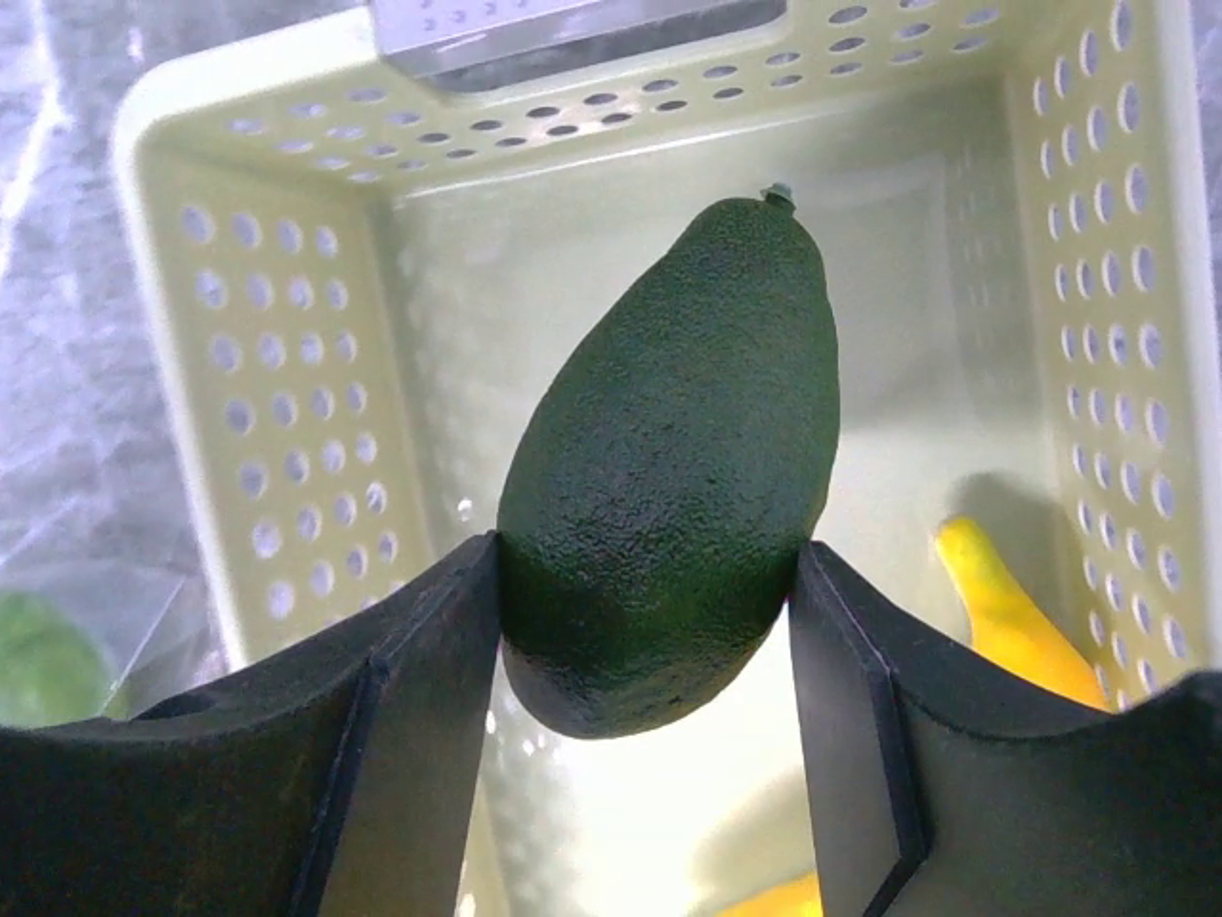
1. which direction does the pale green basket seen at x=396, y=234 have to move sideways to be centered in the pic?
Right.
2. Based on the image, is the avocado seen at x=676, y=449 more than 22mm across? Reply YES or NO.
YES.
3. In camera depth, does carrying the avocado to the pale green basket seen at x=396, y=234 take it farther from the lens or closer to the lens?
Farther.
4. To end up at the avocado, should the pale green basket seen at x=396, y=234 be nudged left or right?
Right.
5. with the pale green basket seen at x=396, y=234 as reference, is the avocado up or down in the image
Down.
